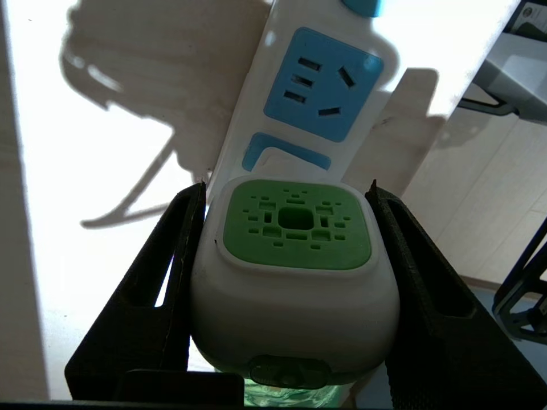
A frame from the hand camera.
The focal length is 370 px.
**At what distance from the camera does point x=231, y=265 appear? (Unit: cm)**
8.0

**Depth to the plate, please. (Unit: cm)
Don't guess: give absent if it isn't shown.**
absent

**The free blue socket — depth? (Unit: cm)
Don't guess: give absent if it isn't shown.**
16.2

